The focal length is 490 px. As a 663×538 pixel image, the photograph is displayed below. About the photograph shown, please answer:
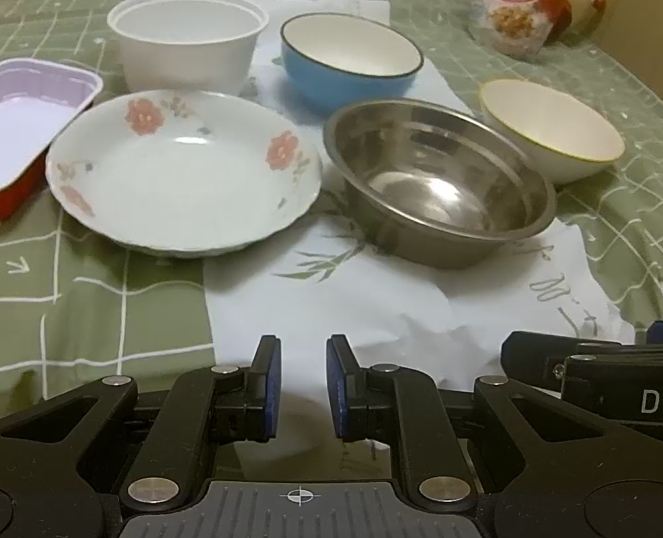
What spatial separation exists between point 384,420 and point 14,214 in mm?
299

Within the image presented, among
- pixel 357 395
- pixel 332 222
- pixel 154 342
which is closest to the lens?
pixel 357 395

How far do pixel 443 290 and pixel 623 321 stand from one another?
0.149 metres

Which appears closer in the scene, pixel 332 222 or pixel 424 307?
pixel 424 307

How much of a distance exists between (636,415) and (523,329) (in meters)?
0.179

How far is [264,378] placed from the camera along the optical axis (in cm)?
10.8

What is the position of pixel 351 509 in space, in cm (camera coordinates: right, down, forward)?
(0.3, 3.2, 6.0)

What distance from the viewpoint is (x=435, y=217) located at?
37.4 centimetres

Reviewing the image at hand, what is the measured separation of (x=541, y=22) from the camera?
70.9cm

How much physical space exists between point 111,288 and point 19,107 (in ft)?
0.770

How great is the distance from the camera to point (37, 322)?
0.237m

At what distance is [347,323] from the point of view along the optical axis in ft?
0.891

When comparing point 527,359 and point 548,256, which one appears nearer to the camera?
point 527,359

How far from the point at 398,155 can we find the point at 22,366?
31.4 centimetres

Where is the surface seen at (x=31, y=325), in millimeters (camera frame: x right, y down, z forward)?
(-163, 34, 235)

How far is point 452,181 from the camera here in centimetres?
40.3

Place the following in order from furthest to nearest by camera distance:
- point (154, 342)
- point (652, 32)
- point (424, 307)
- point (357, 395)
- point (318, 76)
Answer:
point (652, 32), point (318, 76), point (424, 307), point (154, 342), point (357, 395)

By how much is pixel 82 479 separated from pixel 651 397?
0.428ft

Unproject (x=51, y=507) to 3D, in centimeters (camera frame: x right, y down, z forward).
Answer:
(-3.6, 3.3, 5.2)

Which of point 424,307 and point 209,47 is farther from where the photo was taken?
point 209,47

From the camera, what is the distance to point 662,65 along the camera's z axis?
0.741 meters

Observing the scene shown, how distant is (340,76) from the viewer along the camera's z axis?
40.4cm

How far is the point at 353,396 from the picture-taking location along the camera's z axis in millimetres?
108
